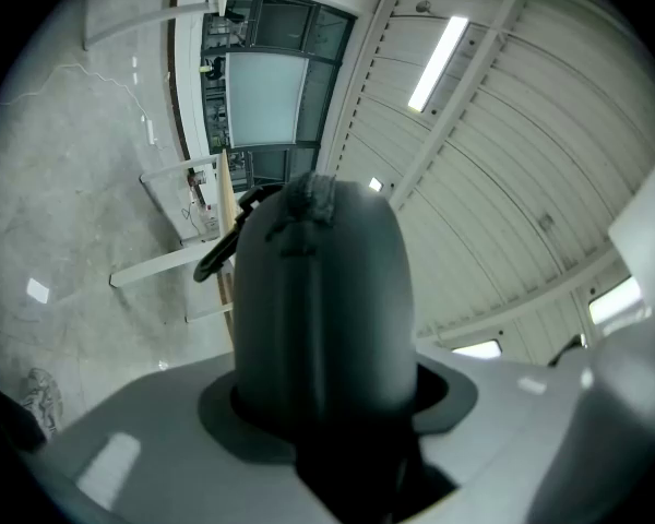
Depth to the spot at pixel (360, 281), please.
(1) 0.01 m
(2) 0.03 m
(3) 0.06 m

(3)

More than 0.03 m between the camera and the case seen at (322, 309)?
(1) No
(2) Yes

(2)

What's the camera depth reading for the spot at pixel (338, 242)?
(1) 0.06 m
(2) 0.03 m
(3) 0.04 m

(1)

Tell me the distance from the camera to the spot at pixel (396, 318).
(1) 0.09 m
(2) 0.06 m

(2)

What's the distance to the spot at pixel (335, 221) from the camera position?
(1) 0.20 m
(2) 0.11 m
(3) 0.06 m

(3)

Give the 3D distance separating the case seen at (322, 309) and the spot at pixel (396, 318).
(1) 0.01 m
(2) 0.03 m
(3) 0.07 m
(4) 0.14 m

(2)

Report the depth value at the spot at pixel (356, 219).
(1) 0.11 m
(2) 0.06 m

(2)

